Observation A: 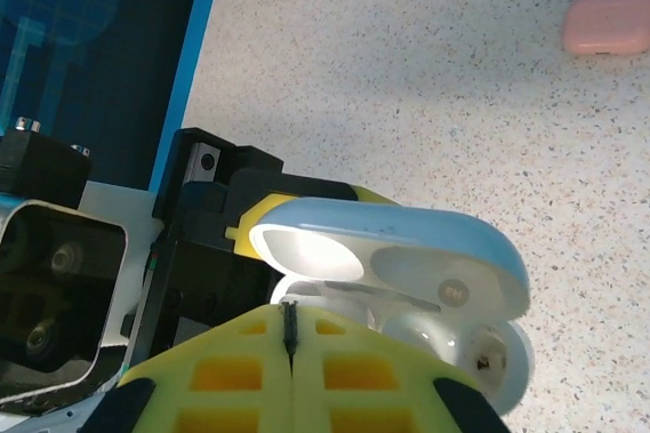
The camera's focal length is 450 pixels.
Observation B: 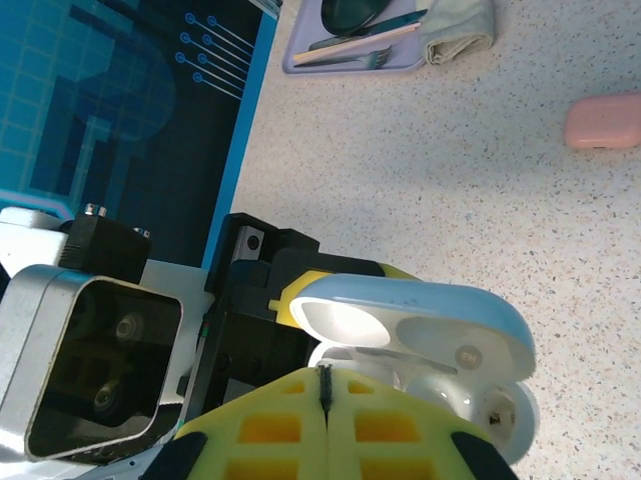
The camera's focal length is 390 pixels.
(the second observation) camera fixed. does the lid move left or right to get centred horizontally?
left

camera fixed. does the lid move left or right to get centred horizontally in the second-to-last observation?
left

